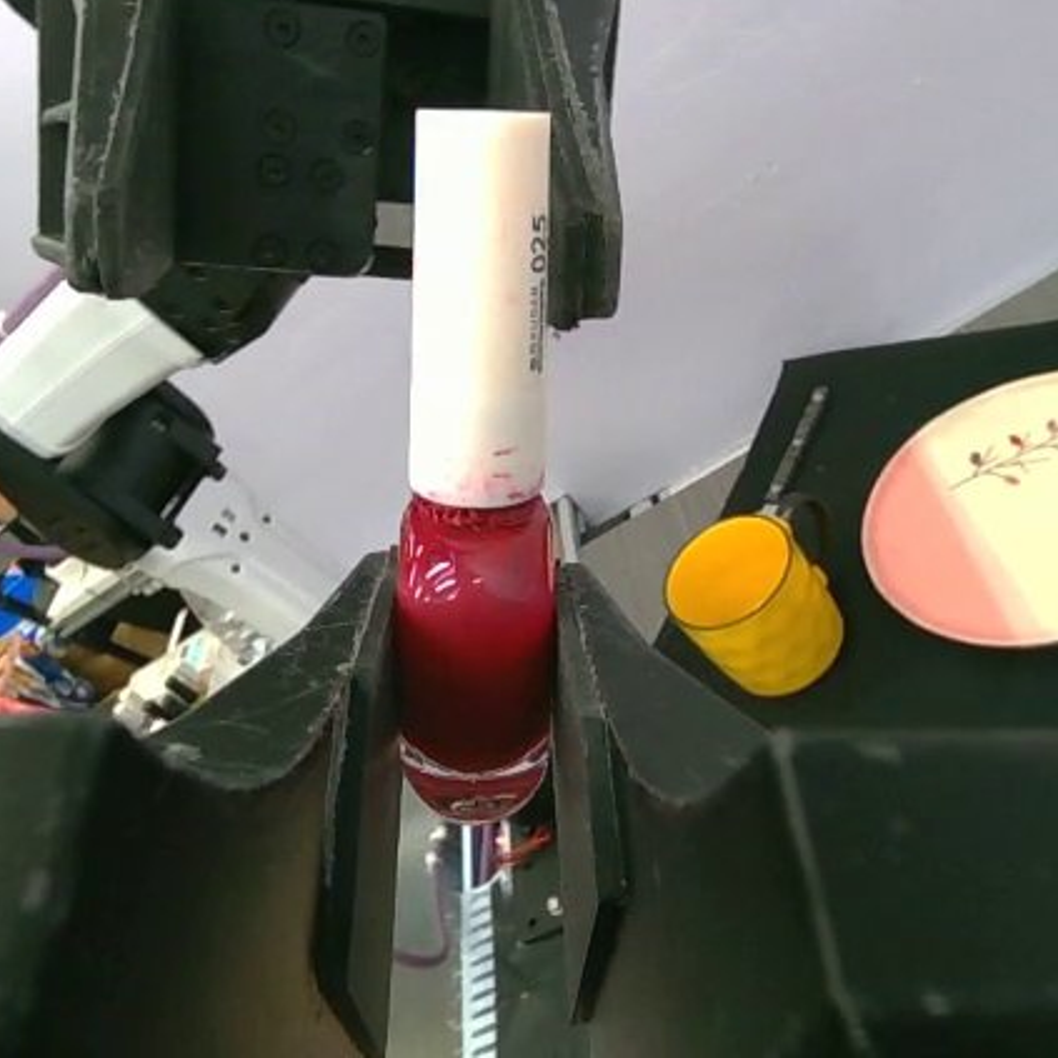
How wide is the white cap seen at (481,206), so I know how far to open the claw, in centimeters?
~1.5 cm
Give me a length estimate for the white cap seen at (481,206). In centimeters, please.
~4.5 cm
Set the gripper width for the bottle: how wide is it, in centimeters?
~1.7 cm
